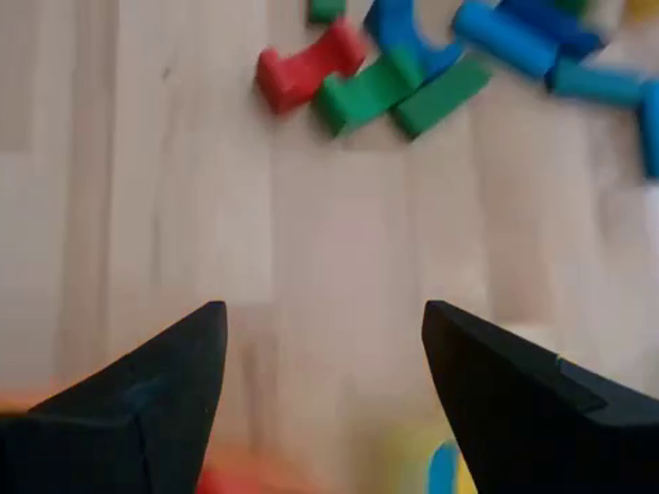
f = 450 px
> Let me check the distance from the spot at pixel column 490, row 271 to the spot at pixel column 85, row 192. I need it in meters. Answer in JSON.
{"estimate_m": 0.258}
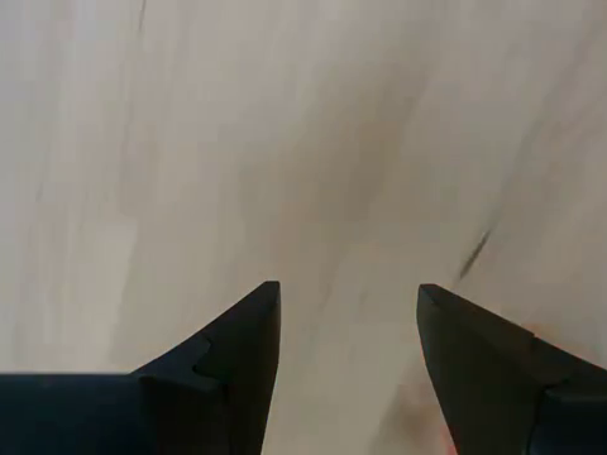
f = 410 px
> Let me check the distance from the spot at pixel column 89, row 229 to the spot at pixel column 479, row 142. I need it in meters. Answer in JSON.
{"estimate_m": 0.175}
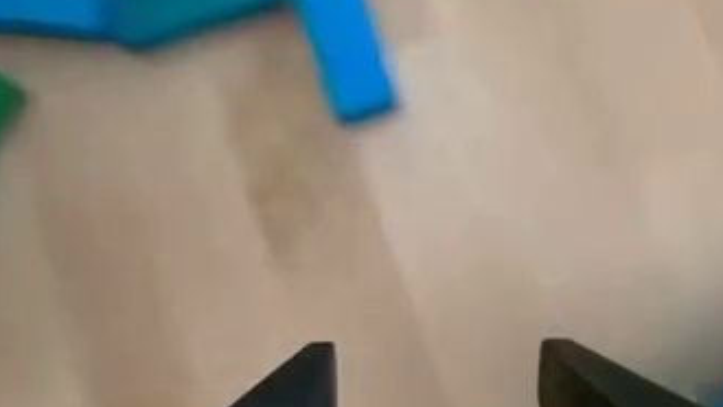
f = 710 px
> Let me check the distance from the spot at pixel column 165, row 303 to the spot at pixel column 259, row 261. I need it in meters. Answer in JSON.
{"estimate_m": 0.043}
